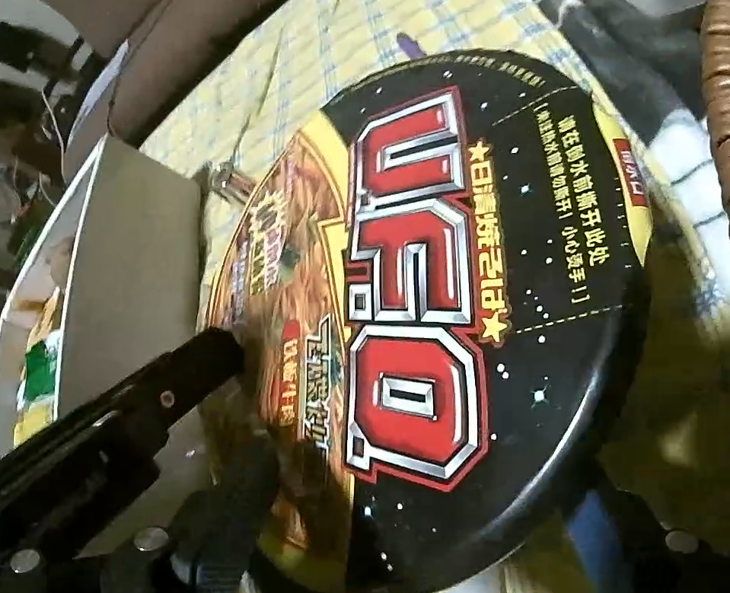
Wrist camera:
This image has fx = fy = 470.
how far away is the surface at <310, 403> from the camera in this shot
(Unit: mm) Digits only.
125

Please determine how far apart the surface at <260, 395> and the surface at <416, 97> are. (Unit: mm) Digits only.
104

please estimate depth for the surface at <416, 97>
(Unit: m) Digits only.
0.129

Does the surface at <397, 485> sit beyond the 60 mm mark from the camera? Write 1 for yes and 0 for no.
1

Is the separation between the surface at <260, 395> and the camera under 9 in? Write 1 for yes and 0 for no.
1

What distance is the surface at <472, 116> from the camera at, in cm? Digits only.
11.1

